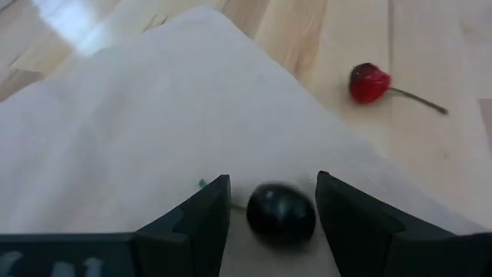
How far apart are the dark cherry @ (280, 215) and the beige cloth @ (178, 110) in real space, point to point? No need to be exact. about 9 cm
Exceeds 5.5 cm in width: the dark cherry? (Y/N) N
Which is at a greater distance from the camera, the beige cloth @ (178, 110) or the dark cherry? the beige cloth
